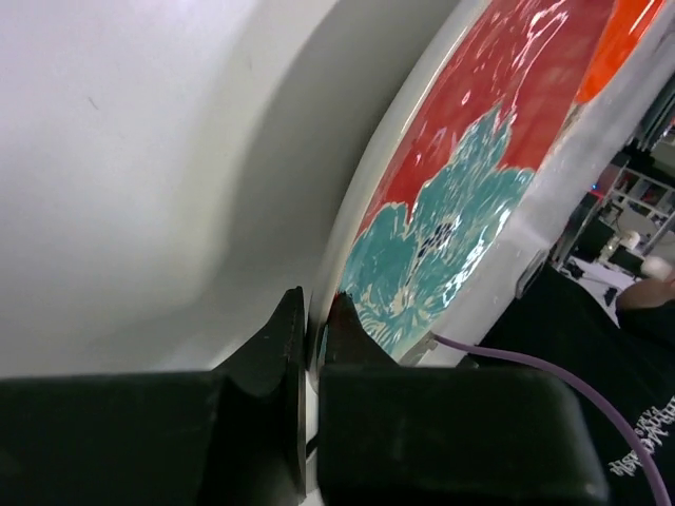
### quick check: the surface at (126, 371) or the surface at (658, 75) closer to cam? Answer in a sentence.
For the surface at (126, 371) versus the surface at (658, 75), closer to the camera is the surface at (126, 371).

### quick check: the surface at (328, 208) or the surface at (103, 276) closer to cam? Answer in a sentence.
For the surface at (328, 208) versus the surface at (103, 276), closer to the camera is the surface at (103, 276).

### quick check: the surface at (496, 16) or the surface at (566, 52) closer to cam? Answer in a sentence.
For the surface at (496, 16) versus the surface at (566, 52), closer to the camera is the surface at (496, 16).

